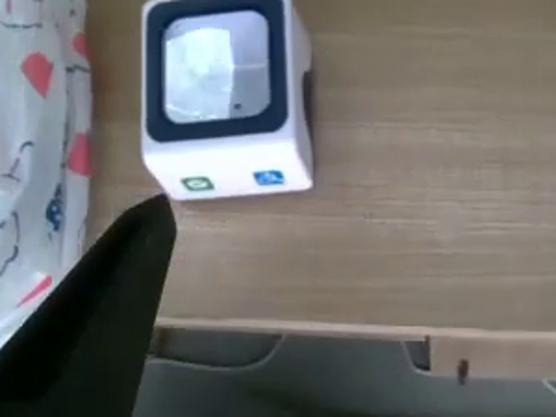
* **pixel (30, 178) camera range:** 38 centimetres
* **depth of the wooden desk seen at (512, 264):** 36 centimetres
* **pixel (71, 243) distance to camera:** 41 centimetres
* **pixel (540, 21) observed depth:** 40 centimetres
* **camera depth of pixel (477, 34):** 41 centimetres
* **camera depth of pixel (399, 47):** 42 centimetres
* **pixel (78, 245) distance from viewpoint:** 41 centimetres
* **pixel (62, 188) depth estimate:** 40 centimetres
